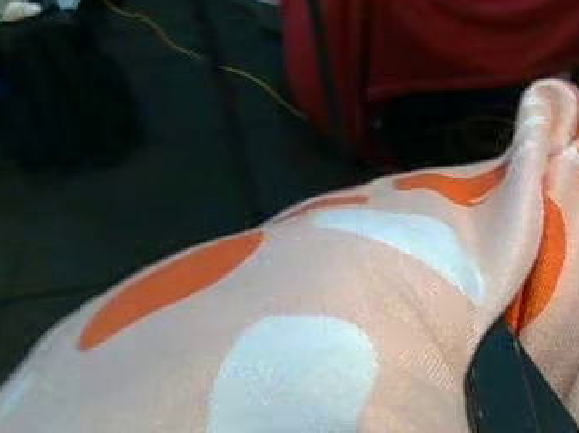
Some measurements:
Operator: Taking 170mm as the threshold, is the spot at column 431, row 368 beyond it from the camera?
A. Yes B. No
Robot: B. No
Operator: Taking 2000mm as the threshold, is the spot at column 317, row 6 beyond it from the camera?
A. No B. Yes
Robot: A. No
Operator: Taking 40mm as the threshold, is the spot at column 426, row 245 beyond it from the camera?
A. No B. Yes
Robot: B. Yes
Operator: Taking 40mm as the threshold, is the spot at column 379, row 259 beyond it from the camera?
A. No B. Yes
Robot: B. Yes
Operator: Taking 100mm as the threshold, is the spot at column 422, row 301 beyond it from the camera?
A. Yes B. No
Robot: B. No
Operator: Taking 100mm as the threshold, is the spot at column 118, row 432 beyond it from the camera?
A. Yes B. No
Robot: B. No
